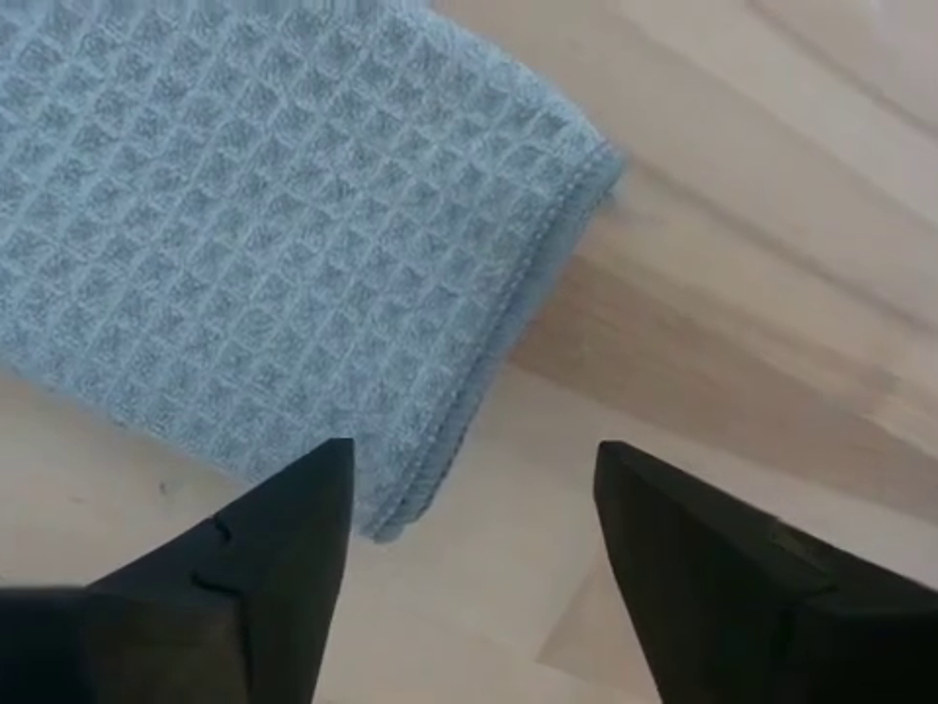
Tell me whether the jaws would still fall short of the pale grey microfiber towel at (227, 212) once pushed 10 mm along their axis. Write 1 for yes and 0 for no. 1
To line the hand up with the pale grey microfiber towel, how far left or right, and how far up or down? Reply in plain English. 50 mm left and 38 mm up to line up with the pale grey microfiber towel.
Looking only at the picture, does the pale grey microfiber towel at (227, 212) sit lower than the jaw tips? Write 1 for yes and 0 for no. 0.
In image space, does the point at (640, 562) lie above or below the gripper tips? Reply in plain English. In the picture, the point at (640, 562) is below the gripper tips.
